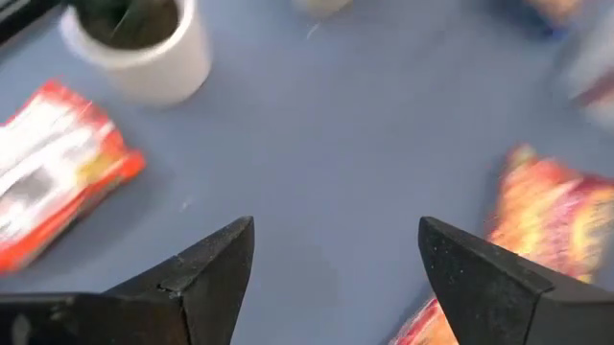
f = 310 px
| sideways offset of the light red ramen packet near (554, 206) from fingertips | Right: 8 in. |
| the light red ramen packet near (554, 206) approach depth from the jaw tips | 6 in. |
